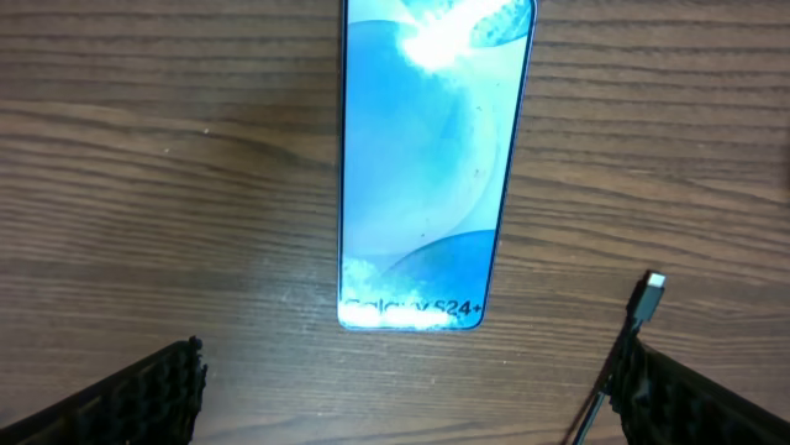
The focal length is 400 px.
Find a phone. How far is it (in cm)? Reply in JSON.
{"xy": [435, 55], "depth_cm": 15.9}
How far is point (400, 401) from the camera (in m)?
0.236
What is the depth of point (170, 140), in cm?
17.1
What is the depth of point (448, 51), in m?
0.159
